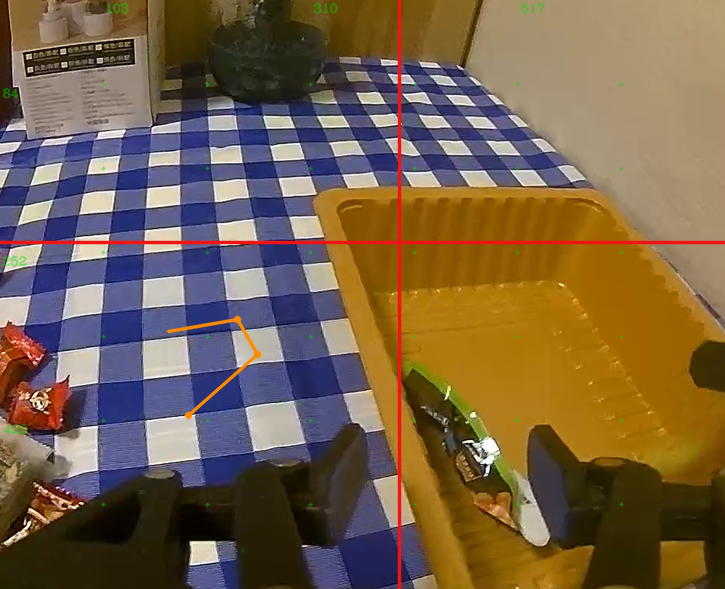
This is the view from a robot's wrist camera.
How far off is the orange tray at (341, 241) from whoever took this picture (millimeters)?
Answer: 310 mm
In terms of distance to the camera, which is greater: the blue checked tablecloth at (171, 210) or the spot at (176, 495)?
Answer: the blue checked tablecloth at (171, 210)
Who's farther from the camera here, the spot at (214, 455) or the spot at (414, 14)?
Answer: the spot at (414, 14)
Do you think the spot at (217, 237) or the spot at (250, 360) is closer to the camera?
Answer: the spot at (250, 360)
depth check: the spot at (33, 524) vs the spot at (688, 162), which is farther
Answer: the spot at (688, 162)
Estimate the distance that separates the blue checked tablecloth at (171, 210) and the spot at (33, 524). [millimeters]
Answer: 261 mm
